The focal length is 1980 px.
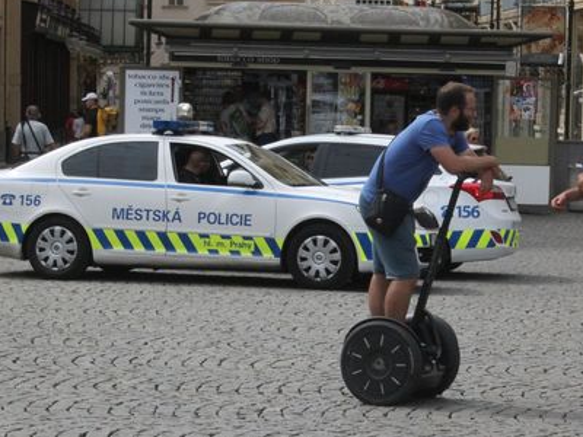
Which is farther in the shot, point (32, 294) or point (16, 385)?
point (32, 294)

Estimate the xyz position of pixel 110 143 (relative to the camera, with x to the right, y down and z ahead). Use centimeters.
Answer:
(-175, -72, 1917)

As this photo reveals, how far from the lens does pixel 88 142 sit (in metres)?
19.3

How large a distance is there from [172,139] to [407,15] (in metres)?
15.0

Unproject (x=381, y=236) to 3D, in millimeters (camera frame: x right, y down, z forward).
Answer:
(495, 101, 10935)

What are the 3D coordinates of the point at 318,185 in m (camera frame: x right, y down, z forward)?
(0.26, -0.31, 18.99)

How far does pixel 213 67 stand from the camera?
3103 cm

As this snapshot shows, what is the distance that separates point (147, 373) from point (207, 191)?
269 inches

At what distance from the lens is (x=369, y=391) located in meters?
10.7

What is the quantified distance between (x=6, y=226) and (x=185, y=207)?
1.77 m

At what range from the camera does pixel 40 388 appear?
442 inches

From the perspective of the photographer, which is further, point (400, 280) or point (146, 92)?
point (146, 92)

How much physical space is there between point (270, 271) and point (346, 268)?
83 centimetres

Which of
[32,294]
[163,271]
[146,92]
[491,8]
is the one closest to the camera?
[32,294]

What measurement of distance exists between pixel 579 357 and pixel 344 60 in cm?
1848

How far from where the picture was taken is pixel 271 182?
18.6 metres

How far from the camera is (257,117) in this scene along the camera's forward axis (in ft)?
102

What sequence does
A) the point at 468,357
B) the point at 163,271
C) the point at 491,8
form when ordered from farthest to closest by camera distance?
the point at 491,8
the point at 163,271
the point at 468,357

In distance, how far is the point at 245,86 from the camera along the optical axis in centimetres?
3142

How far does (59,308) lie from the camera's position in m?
16.1

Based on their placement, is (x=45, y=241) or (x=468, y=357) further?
(x=45, y=241)

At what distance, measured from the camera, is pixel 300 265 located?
18529 mm

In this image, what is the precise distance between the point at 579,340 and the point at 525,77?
728 inches
